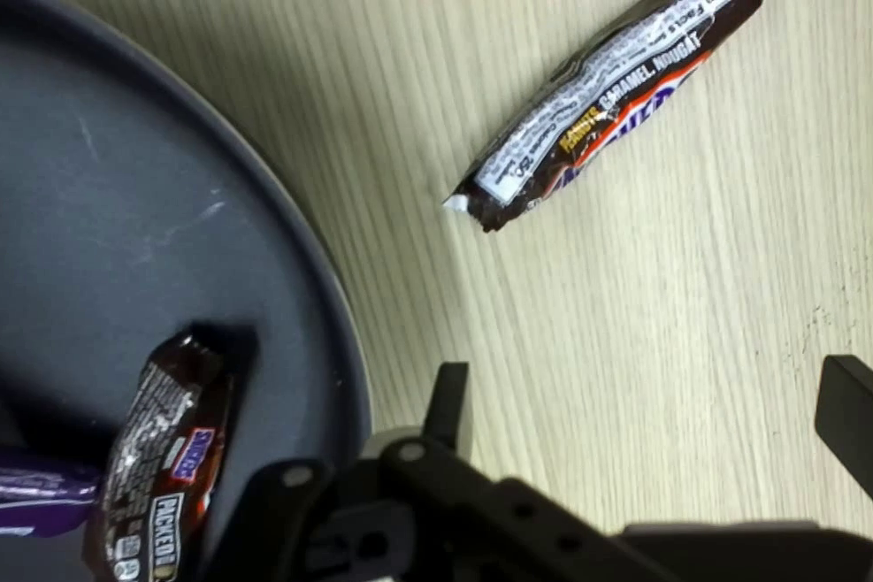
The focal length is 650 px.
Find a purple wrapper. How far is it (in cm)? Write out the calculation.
Pixel: (25, 493)
Edges: (23, 535), (26, 452)
Span in the image = √((26 − 23)² + (535 − 452)²) = 83 px
Physical span ≈ 3.2 cm
Depth = focal length × physical span ÷ span in the image = 650 × 3.2 ÷ 83 = 25.1 cm
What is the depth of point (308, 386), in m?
0.263
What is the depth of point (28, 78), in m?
0.216
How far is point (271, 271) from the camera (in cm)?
24.7
